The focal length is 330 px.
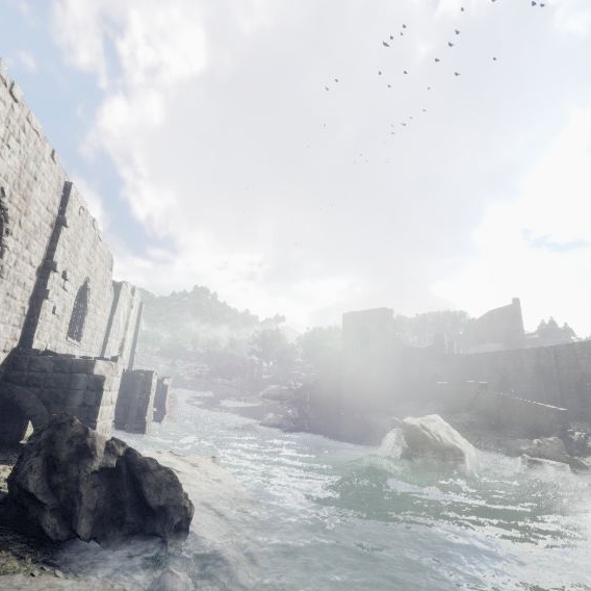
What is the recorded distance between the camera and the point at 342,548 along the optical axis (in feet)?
29.6

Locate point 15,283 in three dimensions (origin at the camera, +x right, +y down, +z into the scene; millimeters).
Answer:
(-8855, -356, 10769)

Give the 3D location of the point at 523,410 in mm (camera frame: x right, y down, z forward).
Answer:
(16555, 8355, 23575)

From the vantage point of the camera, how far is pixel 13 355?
11055 millimetres

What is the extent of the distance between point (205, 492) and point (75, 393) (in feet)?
17.5

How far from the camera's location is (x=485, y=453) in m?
21.3

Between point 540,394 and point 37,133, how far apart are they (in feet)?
135

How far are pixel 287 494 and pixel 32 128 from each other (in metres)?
16.2

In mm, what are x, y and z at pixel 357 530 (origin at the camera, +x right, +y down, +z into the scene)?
(2206, 8287, 11583)

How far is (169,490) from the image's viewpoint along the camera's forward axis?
725 centimetres

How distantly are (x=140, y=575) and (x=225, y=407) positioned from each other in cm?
3428

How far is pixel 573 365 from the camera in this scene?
2956 cm

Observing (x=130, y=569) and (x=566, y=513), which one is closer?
(x=130, y=569)

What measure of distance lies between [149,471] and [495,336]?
75280 mm

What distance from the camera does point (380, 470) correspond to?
1721 centimetres

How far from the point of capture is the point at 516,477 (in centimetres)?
1808

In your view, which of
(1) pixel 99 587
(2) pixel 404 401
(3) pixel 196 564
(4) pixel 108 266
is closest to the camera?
(1) pixel 99 587

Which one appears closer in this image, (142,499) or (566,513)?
(142,499)

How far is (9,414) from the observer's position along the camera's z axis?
11.0 meters

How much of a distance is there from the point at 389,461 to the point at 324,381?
25.0 metres

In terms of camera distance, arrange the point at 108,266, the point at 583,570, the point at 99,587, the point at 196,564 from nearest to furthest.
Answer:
the point at 99,587, the point at 196,564, the point at 583,570, the point at 108,266

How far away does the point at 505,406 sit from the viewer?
25053 mm

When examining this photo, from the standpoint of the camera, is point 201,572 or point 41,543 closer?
point 41,543
